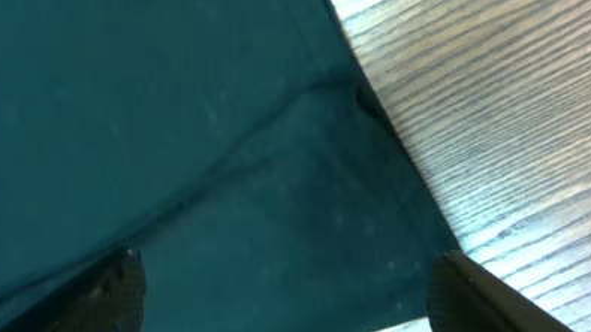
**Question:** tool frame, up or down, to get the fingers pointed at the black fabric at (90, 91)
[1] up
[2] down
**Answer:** [2] down

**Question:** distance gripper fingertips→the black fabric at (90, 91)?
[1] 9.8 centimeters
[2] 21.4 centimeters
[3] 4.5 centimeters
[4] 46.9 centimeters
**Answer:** [2] 21.4 centimeters

